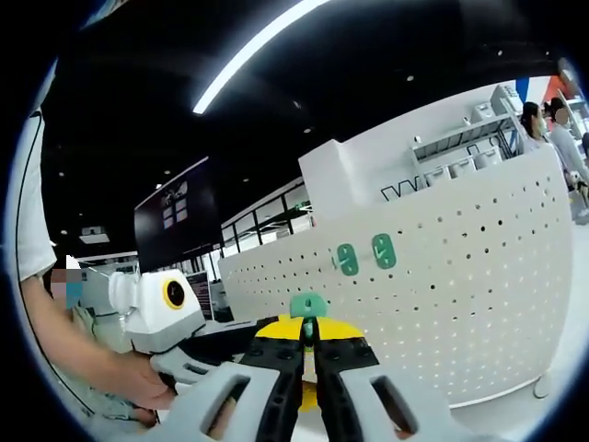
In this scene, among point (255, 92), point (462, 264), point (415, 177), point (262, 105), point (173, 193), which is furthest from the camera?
point (415, 177)

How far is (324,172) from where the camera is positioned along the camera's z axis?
113.29 inches

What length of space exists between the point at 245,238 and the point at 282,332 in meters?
5.370

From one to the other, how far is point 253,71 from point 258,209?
3.555 m

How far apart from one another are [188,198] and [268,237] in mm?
4081

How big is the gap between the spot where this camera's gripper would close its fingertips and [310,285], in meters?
0.175

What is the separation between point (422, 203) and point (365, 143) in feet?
9.466

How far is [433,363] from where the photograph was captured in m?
0.181

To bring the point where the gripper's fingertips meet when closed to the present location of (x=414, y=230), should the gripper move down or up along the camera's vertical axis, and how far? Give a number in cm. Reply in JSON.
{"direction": "up", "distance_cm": 5.0}

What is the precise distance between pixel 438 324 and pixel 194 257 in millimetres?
732

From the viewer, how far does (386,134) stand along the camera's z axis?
2.470 metres

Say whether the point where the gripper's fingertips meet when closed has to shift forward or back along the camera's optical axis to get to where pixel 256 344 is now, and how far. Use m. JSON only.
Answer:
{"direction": "back", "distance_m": 0.057}

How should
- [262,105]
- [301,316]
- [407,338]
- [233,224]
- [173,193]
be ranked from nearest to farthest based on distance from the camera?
[301,316] < [407,338] < [173,193] < [262,105] < [233,224]

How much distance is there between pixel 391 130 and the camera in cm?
240.9

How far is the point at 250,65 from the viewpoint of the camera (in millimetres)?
1423

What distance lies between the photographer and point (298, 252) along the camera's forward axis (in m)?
0.307

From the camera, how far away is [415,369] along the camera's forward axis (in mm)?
196

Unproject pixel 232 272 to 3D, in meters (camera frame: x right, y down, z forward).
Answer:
(-0.174, 0.109, 0.433)

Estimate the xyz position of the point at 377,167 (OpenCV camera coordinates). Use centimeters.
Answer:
(104.9, -85.7, 260.6)

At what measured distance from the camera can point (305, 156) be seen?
121.44 inches

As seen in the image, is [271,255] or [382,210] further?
[271,255]

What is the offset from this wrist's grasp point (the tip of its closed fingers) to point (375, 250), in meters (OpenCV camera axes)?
(0.077, -0.024, 0.107)

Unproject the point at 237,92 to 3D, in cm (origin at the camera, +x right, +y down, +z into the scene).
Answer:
(-75.5, -149.5, 171.1)

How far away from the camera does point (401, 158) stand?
237.6cm

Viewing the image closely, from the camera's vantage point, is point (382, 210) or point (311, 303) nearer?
point (311, 303)

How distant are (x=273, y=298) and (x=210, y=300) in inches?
17.77

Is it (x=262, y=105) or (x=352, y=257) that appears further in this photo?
(x=262, y=105)
